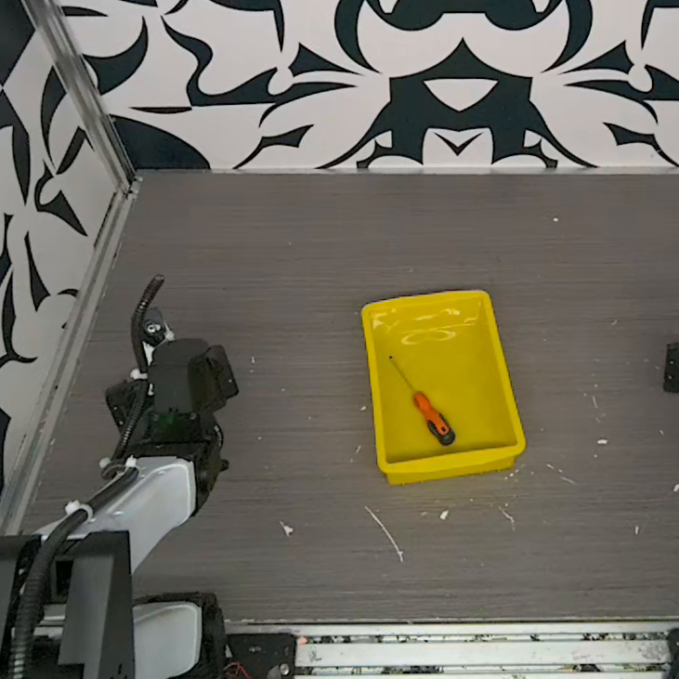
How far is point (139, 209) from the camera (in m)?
1.226
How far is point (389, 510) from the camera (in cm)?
87.1
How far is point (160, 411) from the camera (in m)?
0.701
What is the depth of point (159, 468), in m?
0.614
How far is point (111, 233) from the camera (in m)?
1.220
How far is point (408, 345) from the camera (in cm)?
102.0
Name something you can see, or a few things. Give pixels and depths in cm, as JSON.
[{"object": "orange black screwdriver", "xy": [437, 426], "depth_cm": 91.0}, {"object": "yellow plastic bin", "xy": [446, 403], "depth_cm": 94.6}]
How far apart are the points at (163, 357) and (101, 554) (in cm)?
27.9
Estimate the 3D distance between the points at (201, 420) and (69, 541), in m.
0.231
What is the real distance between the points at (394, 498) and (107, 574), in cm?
47.8
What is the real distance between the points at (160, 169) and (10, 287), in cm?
37.9
